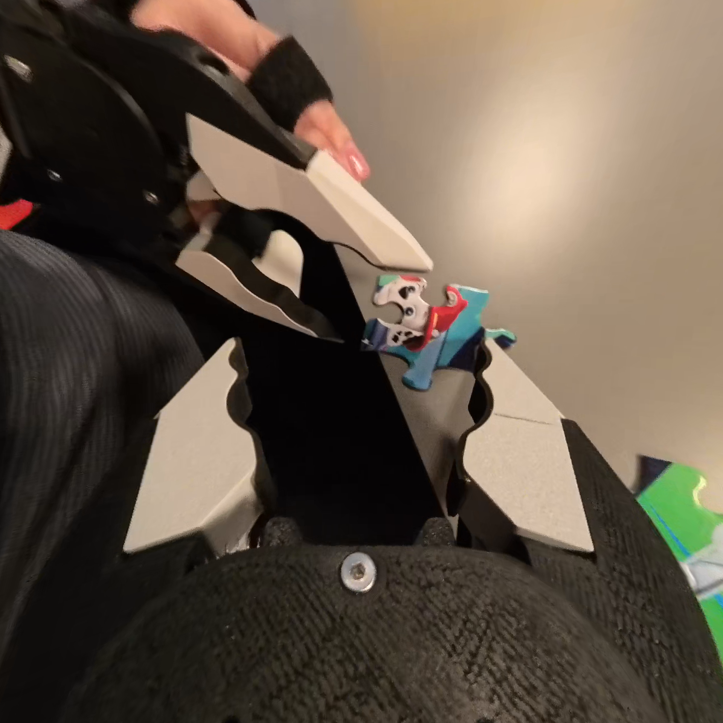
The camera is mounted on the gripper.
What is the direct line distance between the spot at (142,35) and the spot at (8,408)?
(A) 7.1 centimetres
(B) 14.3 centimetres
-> B
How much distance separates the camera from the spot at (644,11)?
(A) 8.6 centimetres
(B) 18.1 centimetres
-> B
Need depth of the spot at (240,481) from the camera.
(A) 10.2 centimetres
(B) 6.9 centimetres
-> B
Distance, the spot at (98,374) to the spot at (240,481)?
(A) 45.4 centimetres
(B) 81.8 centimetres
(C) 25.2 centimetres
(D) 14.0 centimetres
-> D
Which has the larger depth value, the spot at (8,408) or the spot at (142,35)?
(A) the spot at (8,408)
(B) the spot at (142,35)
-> A
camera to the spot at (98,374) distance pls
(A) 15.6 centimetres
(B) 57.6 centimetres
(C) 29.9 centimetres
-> A
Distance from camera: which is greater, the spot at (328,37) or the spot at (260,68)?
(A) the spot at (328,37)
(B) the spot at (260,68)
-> A
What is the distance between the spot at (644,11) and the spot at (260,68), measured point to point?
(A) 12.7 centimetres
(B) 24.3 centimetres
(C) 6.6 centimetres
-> B
